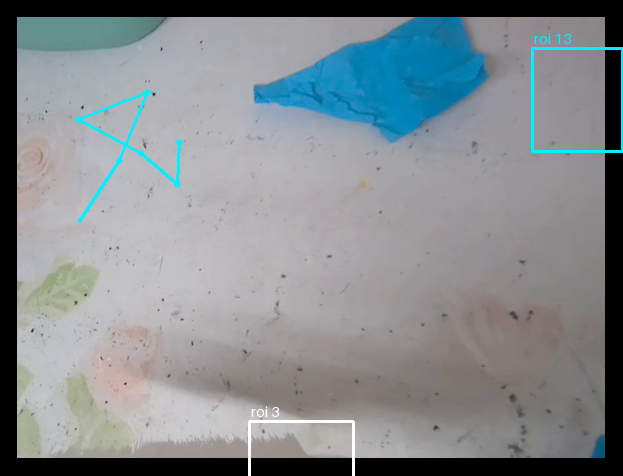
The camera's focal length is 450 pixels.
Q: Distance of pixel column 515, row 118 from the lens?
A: 243 mm
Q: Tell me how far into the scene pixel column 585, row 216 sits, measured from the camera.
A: 225 mm
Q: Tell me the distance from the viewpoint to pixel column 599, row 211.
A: 225 mm
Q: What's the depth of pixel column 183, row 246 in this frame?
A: 239 mm
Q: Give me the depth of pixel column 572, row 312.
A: 212 mm
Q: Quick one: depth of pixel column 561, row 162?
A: 234 mm
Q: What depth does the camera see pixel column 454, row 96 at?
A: 240 mm
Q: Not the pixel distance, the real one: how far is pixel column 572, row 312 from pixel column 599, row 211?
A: 40 mm
